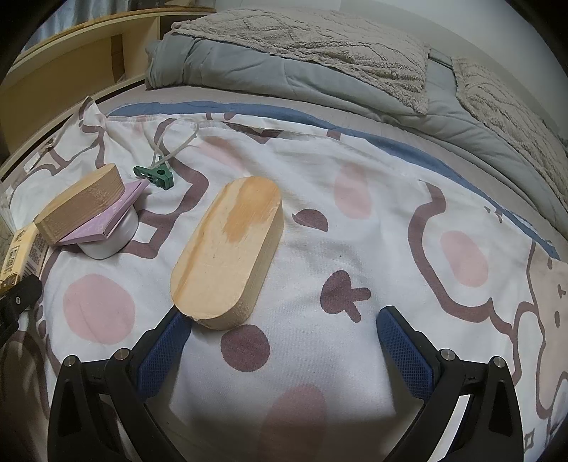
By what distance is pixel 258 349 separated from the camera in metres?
0.089

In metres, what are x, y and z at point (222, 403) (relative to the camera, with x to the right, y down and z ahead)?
(-0.027, 0.066, 0.071)

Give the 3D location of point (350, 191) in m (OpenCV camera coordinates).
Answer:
(0.045, -0.037, 0.145)

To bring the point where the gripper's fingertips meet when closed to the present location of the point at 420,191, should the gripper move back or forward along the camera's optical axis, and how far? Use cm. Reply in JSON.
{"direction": "forward", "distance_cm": 2.0}

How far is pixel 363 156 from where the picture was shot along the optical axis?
155mm

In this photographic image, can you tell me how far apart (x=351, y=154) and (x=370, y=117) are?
0.324 meters

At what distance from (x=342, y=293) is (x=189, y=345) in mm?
80

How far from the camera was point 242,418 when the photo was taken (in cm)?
6.8

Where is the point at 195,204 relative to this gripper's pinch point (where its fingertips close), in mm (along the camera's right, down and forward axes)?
(-63, -64, 11)

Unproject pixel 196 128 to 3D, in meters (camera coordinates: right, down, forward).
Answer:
(-0.088, -0.114, 0.182)

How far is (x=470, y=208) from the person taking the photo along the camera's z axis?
138mm

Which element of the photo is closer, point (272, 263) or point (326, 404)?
point (326, 404)

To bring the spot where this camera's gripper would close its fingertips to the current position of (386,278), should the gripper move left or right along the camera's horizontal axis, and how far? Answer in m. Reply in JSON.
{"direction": "right", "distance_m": 0.056}

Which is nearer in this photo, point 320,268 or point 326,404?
point 326,404

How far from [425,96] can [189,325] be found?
22.05 inches

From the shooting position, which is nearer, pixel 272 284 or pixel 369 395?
pixel 369 395

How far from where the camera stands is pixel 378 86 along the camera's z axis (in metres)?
0.340

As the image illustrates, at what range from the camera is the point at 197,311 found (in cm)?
8.2

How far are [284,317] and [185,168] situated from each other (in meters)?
0.139

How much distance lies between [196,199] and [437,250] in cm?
17.4

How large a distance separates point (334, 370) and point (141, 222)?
0.153 meters

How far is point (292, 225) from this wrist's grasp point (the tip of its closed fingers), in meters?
0.048

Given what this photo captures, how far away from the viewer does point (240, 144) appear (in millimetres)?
166

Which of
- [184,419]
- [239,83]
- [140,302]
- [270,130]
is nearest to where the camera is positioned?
[184,419]

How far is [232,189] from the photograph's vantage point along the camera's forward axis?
0.390 feet

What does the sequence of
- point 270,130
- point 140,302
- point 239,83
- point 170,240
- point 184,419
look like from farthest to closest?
point 239,83 → point 270,130 → point 170,240 → point 140,302 → point 184,419

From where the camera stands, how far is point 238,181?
0.122m
